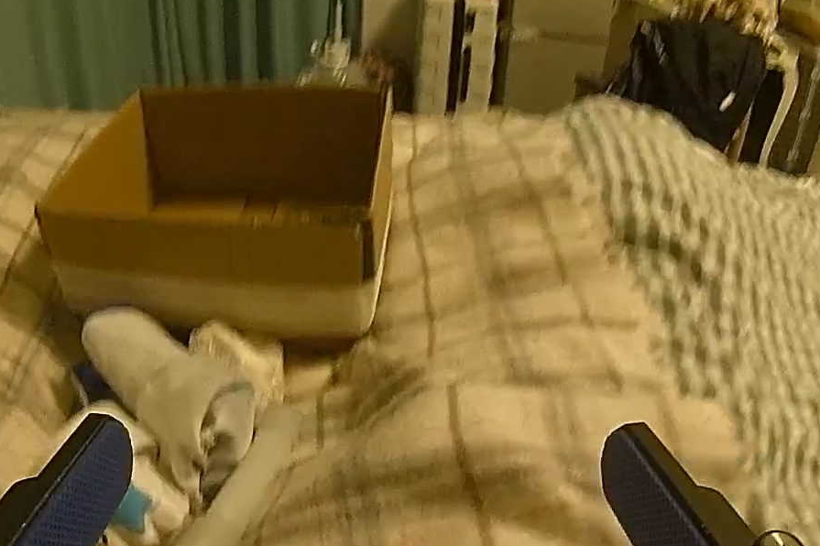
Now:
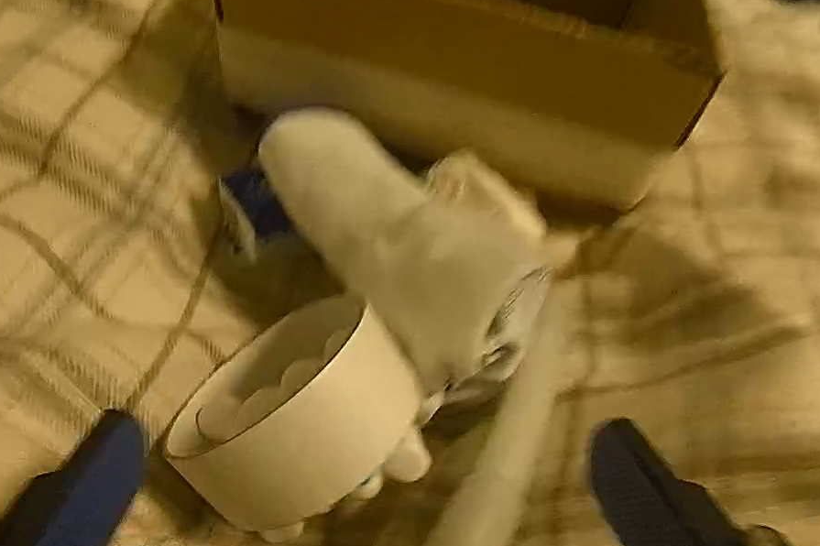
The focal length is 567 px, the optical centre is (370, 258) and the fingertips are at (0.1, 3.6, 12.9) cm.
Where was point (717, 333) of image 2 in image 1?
[390, 405]
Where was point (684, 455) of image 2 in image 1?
[331, 485]
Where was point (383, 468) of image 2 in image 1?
[152, 523]
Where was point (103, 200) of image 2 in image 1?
out of view
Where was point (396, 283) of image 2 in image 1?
[155, 408]
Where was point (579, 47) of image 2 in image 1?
[260, 231]
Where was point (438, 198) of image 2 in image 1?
[195, 354]
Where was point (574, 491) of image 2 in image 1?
[268, 521]
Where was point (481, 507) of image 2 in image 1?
[202, 536]
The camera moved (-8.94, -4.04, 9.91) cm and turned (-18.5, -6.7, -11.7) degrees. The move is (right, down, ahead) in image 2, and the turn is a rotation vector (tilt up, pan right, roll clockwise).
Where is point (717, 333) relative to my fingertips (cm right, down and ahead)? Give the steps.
In image 1: (390, 405)
Lens distortion: too large to triangulate
Depth: about 17.5 cm
Right of the camera: about 12.5 cm
Down from the camera: about 2.7 cm
Offset = (right, down, depth) - fingertips = (12.5, 2.7, 17.5) - (0.1, 3.6, 12.9) = (12.4, -0.9, 4.6) cm
Would closing now pinch that exact spot? no
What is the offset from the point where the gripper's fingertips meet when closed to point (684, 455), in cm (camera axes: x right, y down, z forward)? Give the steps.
In image 1: (331, 485)
Lens distortion: too large to triangulate
Depth: about 13.8 cm
Right of the camera: about 9.1 cm
Down from the camera: about 5.7 cm
Offset = (right, down, depth) - fingertips = (9.1, 5.7, 13.8) - (0.1, 3.6, 12.9) = (9.0, 2.1, 0.9) cm
Would closing now pinch that exact spot? no
